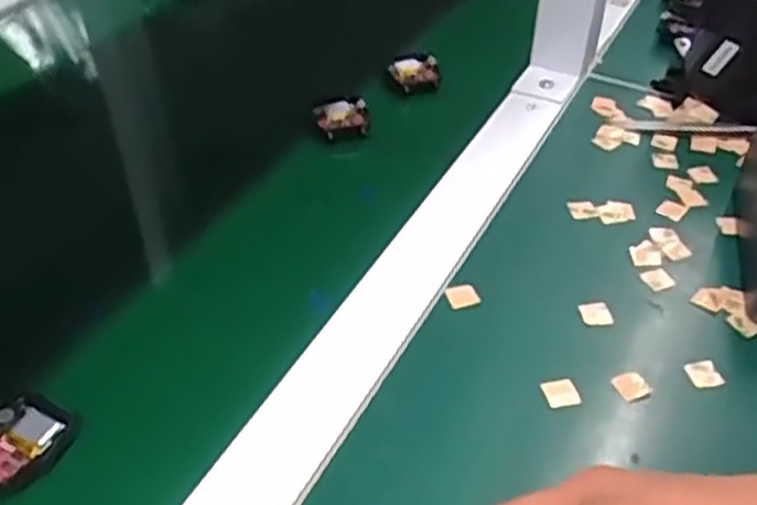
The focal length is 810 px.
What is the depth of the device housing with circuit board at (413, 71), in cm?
59.5
